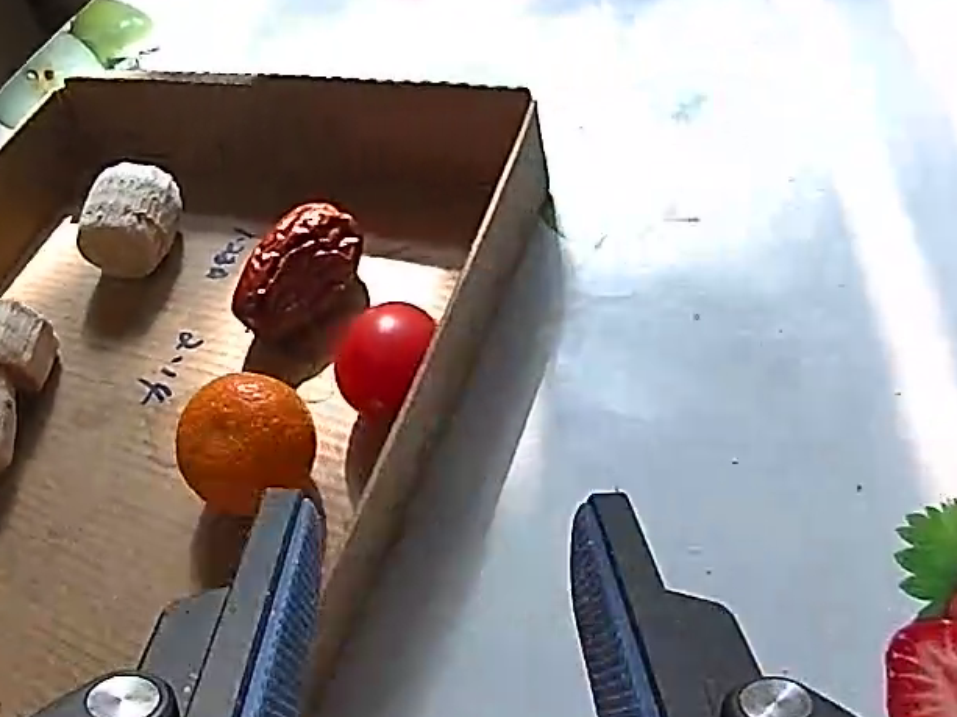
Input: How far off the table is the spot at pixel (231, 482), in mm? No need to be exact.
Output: It's 24 millimeters up.
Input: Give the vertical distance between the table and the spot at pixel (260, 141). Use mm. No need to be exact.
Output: It's 17 millimeters up.
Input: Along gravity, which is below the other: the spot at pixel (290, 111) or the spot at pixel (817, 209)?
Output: The spot at pixel (817, 209) is lower.
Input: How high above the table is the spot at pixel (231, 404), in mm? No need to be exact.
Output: Its height is 34 millimeters.
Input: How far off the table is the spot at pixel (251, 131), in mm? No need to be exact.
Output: Its height is 21 millimeters.
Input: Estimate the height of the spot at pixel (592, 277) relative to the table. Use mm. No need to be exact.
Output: It's 0 millimeters up.
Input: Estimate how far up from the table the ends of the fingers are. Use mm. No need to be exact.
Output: The drop is 90 millimeters.
